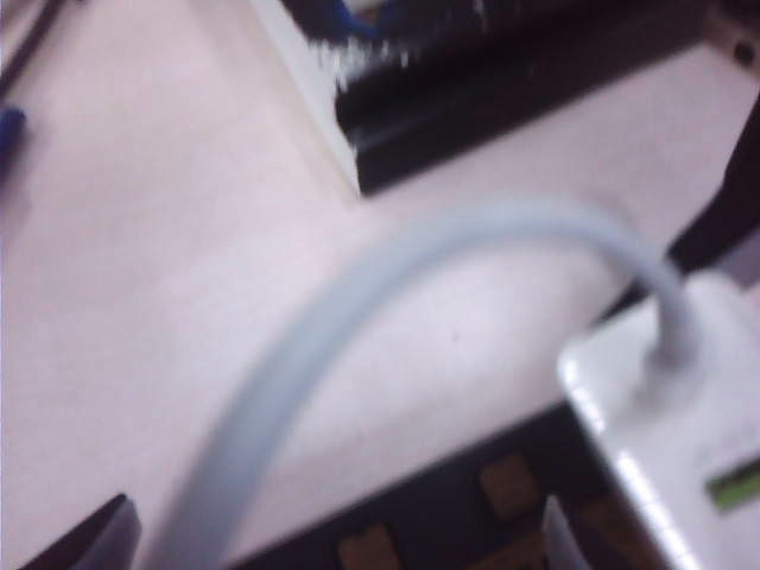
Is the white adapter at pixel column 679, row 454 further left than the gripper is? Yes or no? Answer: no
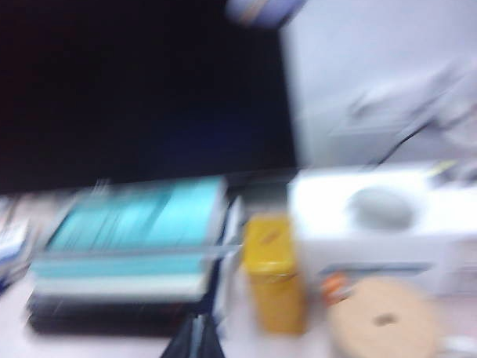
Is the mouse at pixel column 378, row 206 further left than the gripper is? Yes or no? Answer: no
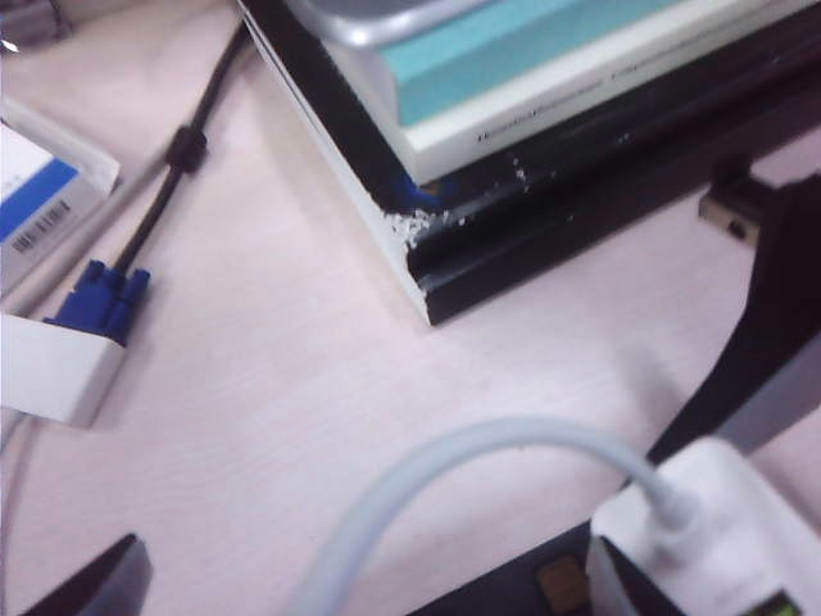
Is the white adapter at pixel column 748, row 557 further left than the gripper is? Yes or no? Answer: no
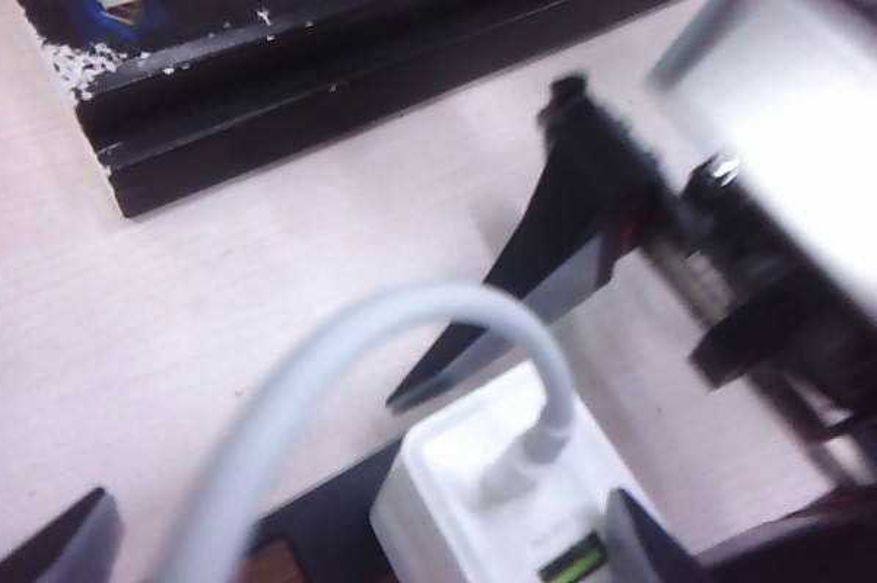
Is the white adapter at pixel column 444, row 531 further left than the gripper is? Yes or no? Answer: no
